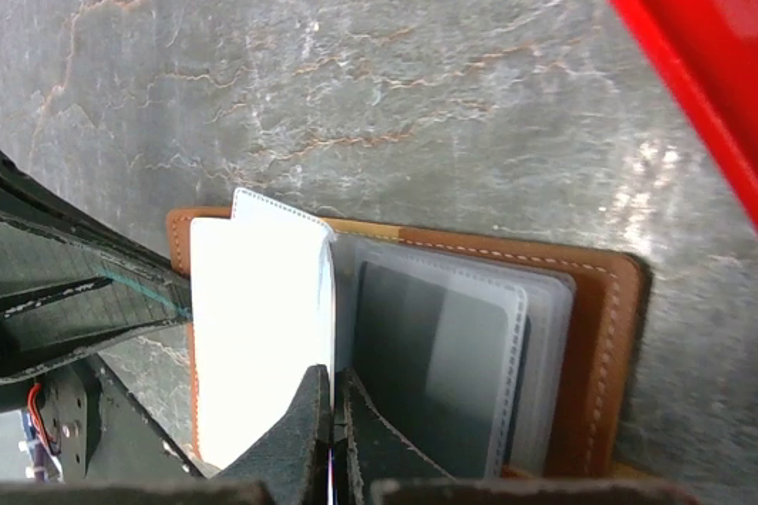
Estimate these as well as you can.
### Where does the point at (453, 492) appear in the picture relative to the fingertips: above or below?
In the picture, the point at (453, 492) is below the fingertips.

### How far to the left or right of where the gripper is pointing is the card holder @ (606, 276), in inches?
2.1 inches right to line up with the card holder @ (606, 276).

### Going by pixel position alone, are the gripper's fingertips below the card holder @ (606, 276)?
Yes.

